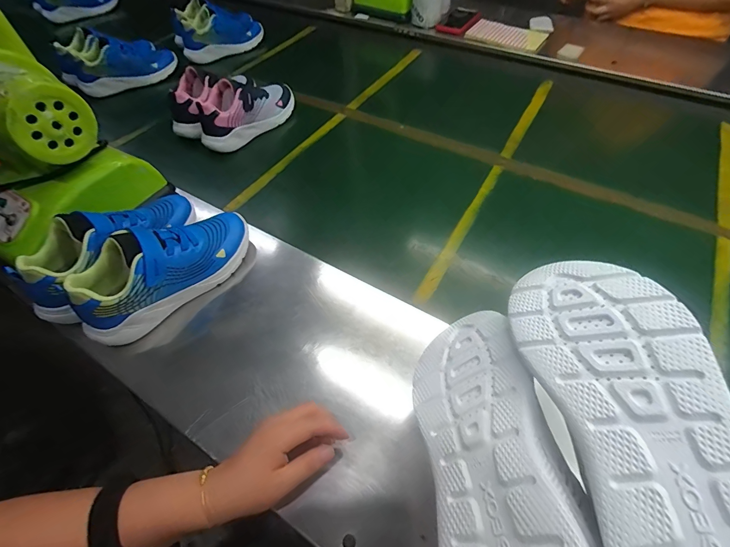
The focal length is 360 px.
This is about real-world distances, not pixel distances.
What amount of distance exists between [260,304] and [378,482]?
719 mm

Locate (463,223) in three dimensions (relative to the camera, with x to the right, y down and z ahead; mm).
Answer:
(158, -80, 571)

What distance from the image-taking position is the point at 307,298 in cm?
101.3

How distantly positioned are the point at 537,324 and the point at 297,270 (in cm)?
82.8

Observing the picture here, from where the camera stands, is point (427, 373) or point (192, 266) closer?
point (427, 373)

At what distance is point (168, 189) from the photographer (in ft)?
1.93

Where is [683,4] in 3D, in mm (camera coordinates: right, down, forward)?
(779, -657, 866)

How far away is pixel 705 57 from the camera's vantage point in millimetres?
933

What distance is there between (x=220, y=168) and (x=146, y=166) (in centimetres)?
21.9

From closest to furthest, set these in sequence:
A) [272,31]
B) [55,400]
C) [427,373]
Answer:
1. [427,373]
2. [55,400]
3. [272,31]

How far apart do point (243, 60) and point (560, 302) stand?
104.5cm

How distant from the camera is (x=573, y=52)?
82.5 centimetres

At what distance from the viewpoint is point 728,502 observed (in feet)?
0.50

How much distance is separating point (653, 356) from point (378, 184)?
1143mm

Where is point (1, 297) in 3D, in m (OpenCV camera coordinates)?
(-1.094, 0.072, 1.070)

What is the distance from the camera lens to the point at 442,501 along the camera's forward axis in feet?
0.72

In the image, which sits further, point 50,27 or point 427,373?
point 50,27

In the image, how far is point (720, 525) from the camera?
0.15 m

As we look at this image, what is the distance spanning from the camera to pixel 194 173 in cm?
76.0

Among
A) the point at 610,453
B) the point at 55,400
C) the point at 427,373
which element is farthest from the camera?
the point at 55,400

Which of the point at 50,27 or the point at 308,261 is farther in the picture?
the point at 50,27

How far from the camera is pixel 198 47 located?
918 millimetres

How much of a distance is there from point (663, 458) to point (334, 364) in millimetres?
885
